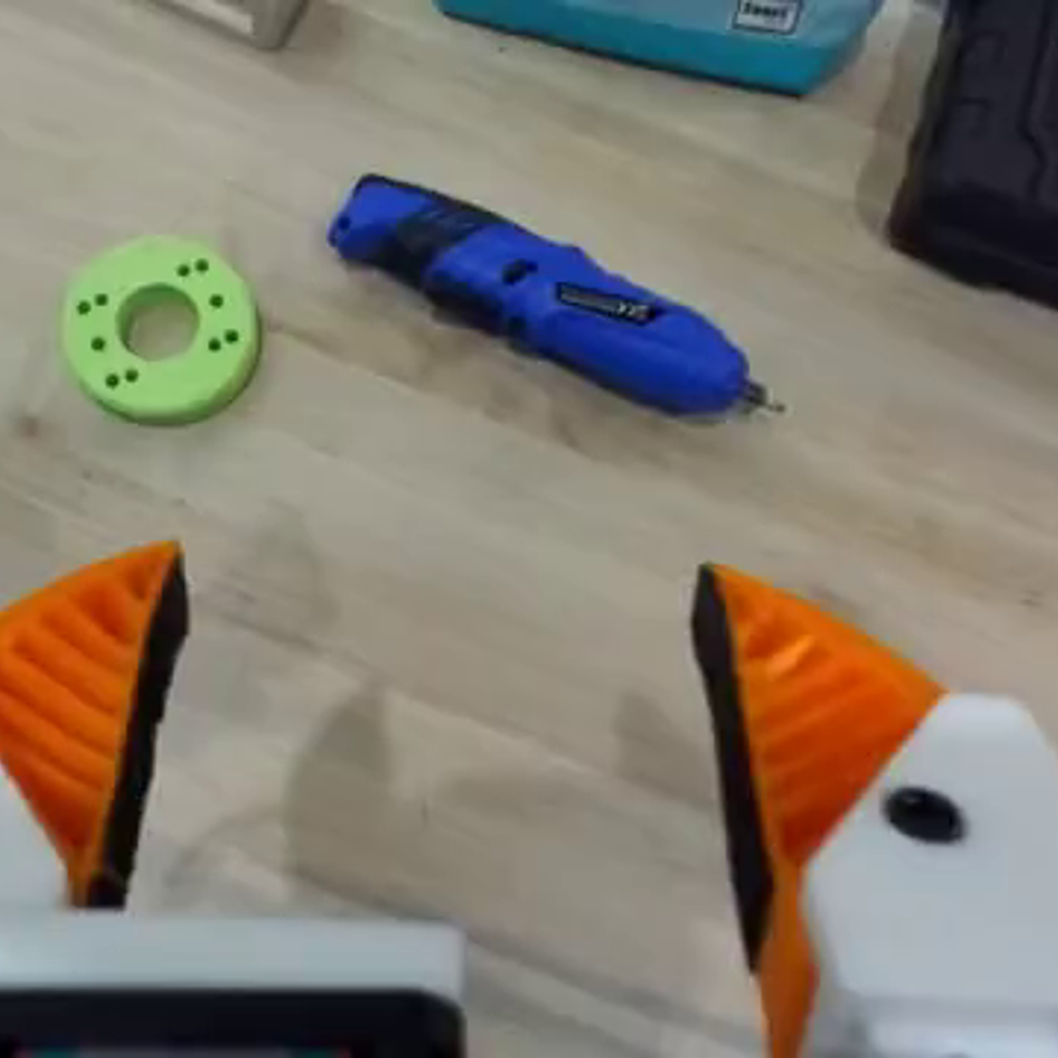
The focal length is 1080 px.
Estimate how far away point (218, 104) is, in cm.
54.7
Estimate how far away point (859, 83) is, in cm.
57.3
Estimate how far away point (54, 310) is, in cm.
51.5
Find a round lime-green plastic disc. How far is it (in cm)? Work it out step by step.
Pixel: (157, 392)
Edges: (63, 329), (257, 329)
Span in the image = 257 − 63 = 194 px
Real span ≈ 8.8 cm
Depth = focal length × real span / span in the image = 1080 × 8.8 / 194 = 49.0 cm
